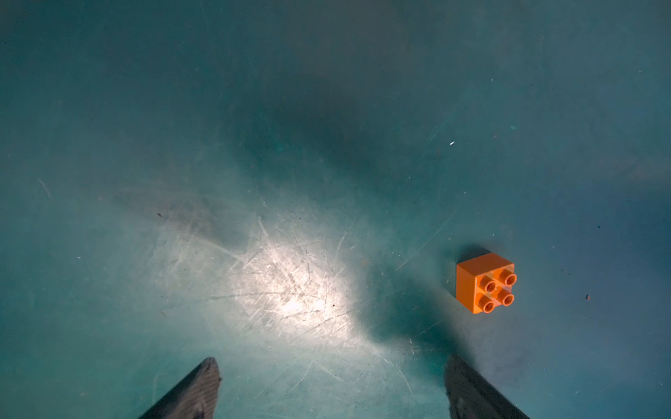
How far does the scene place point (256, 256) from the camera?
0.140 metres

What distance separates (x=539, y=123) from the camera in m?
0.152

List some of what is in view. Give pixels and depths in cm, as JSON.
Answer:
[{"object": "orange brick", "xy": [484, 283], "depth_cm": 15.9}]

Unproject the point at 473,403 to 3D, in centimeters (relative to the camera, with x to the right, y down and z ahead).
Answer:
(4.1, 5.0, 6.8)

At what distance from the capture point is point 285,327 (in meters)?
0.161

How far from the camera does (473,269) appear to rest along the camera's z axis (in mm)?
167

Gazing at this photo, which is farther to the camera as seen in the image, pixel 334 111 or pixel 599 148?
pixel 599 148

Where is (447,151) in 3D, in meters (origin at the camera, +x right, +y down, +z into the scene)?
(0.071, -0.040, 0.145)

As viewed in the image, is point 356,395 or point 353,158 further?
point 356,395

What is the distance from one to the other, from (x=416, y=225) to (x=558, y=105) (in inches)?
4.56

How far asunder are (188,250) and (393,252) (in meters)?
0.125

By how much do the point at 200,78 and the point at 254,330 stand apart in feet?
0.455

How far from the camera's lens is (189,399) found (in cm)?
7.4

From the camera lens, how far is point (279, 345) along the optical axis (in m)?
0.165

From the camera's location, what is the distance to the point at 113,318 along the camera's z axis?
133 millimetres

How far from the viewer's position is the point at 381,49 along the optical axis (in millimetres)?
119

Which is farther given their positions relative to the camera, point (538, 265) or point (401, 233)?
point (538, 265)

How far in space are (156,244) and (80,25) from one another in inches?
3.59
